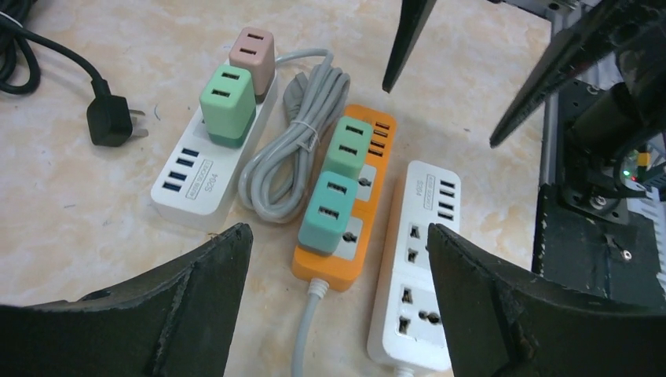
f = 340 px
breadth of the teal plug at column 334, row 195: 2.5 cm.
length of the teal plug at column 334, row 195: 5.2 cm.
distance camera to the orange power strip: 23.2 cm.
the teal plug at column 334, row 195 depth (from camera): 20.7 cm.
